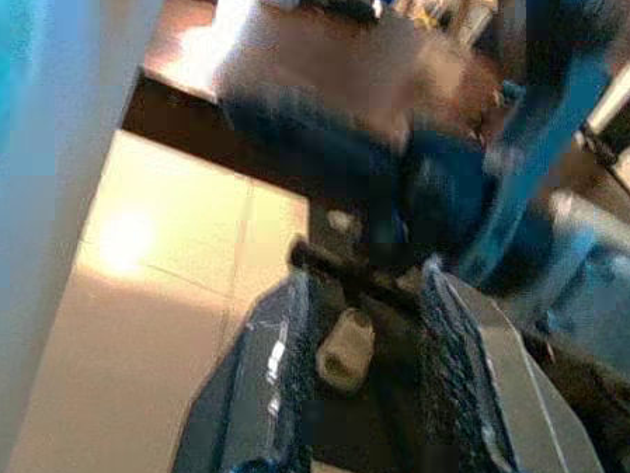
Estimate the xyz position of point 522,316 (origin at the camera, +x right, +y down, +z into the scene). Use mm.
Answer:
(87, 33, 247)

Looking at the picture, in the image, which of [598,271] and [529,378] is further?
[598,271]

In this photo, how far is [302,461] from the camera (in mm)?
79

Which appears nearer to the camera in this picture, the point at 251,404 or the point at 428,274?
the point at 251,404

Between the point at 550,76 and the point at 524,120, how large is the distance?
18 millimetres

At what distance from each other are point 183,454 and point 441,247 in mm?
164

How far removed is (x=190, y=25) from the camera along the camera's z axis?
557 millimetres

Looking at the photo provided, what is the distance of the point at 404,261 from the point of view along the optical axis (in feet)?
0.75

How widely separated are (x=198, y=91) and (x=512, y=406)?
17.04 inches

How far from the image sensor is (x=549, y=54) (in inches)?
7.17

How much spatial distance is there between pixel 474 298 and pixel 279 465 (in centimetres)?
4.5

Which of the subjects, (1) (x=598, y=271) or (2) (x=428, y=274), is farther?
(1) (x=598, y=271)

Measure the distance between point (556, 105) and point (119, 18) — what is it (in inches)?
7.50

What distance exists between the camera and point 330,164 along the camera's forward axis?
0.21m

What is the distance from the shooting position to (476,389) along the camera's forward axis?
0.257ft

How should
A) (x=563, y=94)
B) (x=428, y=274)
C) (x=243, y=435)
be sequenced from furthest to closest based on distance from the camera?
(x=563, y=94)
(x=428, y=274)
(x=243, y=435)

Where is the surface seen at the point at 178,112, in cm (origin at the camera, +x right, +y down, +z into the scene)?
(-11.4, -10.4, 47.1)

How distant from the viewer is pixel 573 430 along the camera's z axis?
0.245ft

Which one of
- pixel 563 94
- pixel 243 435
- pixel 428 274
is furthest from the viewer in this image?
pixel 563 94

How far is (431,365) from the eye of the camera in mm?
96

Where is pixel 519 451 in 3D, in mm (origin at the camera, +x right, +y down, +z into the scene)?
(24, 25, 69)

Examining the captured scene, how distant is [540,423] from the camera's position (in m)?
0.07
